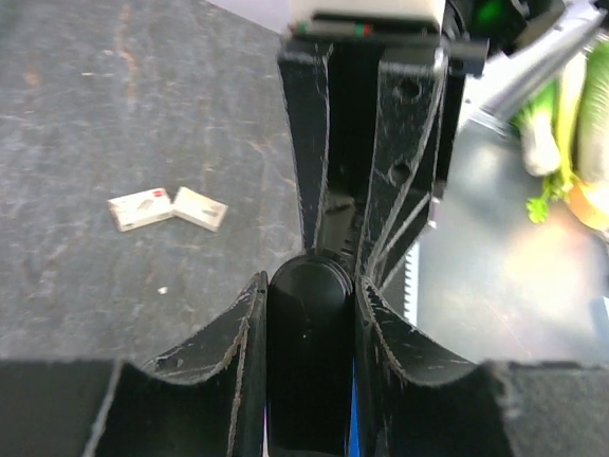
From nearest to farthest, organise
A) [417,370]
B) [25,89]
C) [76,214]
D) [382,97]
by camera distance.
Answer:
[417,370], [382,97], [76,214], [25,89]

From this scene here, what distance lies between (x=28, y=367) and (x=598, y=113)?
2.787 feet

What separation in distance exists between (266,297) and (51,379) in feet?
0.302

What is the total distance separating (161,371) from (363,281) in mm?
79

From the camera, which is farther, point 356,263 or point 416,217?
point 416,217

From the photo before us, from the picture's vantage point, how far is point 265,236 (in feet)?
1.568

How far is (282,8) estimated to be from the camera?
2.198 ft

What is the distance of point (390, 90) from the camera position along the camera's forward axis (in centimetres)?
14.5

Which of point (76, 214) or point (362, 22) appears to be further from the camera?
point (76, 214)

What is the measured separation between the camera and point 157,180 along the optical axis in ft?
1.523

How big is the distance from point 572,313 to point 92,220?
2.105 ft

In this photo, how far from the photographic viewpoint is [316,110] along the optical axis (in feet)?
0.532

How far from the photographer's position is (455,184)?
637 mm

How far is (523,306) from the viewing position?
0.562 m

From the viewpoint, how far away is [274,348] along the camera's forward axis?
125 millimetres

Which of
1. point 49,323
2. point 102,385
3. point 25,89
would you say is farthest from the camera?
point 25,89

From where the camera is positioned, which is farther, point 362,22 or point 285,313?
point 362,22

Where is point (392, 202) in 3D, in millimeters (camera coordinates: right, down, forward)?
(36, -10, 166)

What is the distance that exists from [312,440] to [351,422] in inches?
0.53

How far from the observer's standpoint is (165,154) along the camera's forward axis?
19.07 inches

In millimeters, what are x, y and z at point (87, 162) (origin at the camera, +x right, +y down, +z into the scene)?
(-231, -70, 447)

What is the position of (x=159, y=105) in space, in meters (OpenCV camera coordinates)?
(-0.179, -0.152, 0.516)

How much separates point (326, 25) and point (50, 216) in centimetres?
36.1
